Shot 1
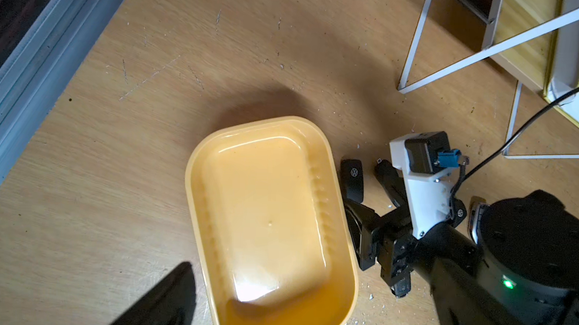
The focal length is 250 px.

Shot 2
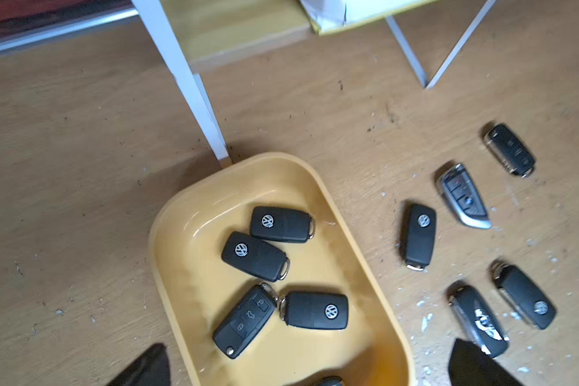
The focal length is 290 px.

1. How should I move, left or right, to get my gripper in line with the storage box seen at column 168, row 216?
left
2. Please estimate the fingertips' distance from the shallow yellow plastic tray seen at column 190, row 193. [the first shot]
8.1 in
